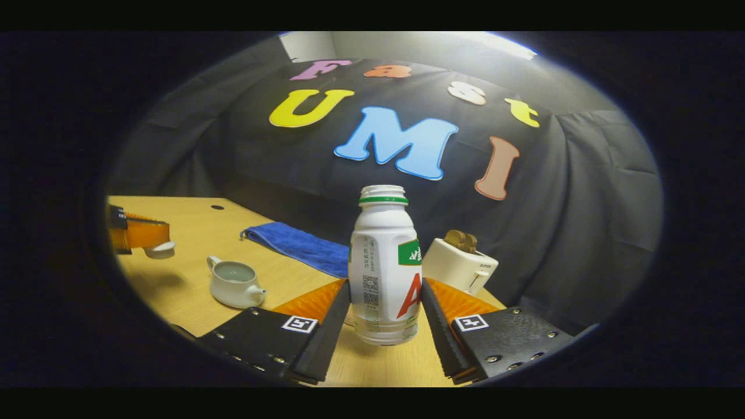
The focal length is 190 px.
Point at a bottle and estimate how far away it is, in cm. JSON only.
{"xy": [386, 278], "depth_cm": 12.3}
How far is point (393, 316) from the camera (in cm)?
12.4
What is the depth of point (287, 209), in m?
0.684
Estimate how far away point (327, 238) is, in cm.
67.4
